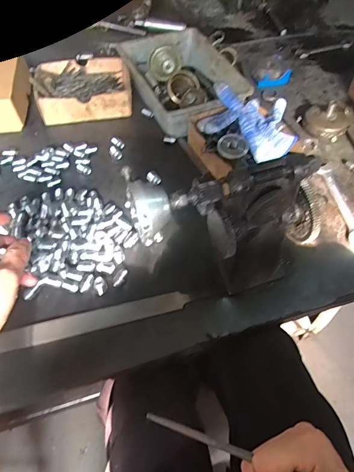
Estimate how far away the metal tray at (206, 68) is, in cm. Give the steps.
Edges: (124, 41), (184, 136)
Actual size ≈ 21.3 cm
Apparent size = √((184 − 124)² + (136 − 41)²) = 112 px
Focal length ≈ 360 px
Distance from the camera = focal length × actual size / apparent size = 360 × 21.3 / 112 = 68.5 cm
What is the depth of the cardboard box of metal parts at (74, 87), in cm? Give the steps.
Edges: (33, 94), (131, 83)
Actual size ≈ 18.4 cm
Apparent size = √((131 − 33)² + (94 − 83)²) = 99 px
Distance from the camera = focal length × actual size / apparent size = 360 × 18.4 / 99 = 66.9 cm
